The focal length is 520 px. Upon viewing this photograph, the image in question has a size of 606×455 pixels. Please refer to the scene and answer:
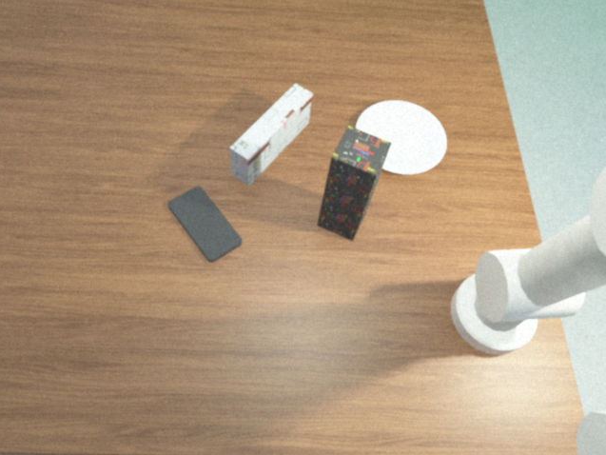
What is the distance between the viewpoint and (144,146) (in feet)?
3.156

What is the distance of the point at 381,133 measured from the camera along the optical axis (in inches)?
40.00

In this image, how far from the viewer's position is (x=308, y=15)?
1.169m

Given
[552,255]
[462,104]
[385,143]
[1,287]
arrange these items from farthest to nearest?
1. [462,104]
2. [1,287]
3. [385,143]
4. [552,255]

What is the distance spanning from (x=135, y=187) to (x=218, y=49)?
0.372 m

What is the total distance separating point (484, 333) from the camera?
801 millimetres

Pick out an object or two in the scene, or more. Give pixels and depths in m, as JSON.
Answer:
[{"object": "phone", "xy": [205, 224], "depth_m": 0.884}, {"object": "box", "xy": [352, 181], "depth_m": 0.757}, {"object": "plate", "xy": [406, 135], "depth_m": 1.019}]

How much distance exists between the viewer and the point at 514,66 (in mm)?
2103

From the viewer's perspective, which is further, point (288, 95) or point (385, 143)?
point (288, 95)

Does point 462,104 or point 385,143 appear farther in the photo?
point 462,104

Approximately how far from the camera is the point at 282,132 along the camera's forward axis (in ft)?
3.044

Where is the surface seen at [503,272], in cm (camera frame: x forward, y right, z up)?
(69.0, 26.9, -6.0)

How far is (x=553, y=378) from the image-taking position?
81.2cm

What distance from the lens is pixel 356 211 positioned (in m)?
0.819

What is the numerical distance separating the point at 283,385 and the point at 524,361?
1.270 ft

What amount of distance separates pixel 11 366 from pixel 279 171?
532 millimetres

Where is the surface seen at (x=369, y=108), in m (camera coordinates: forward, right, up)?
(1.027, 0.133, 0.238)

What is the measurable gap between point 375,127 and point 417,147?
0.299 ft
